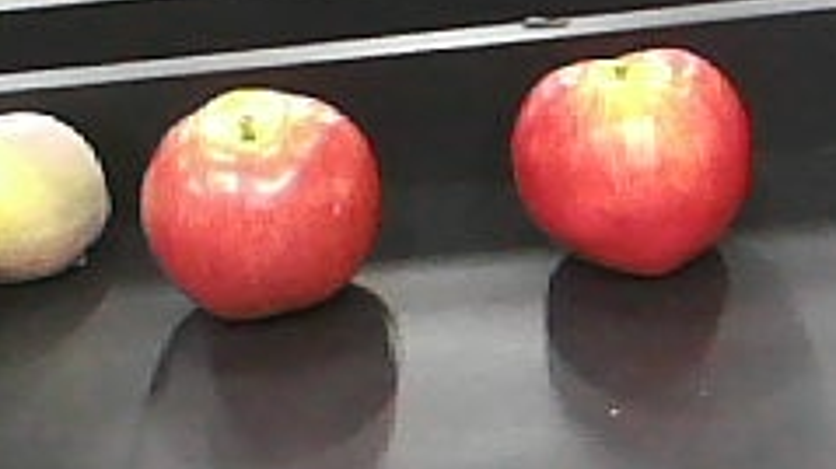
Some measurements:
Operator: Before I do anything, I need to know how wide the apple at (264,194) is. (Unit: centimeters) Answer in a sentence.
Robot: It's about 9.7cm across.
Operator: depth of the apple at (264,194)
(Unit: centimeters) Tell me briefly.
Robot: 68.8cm or so.
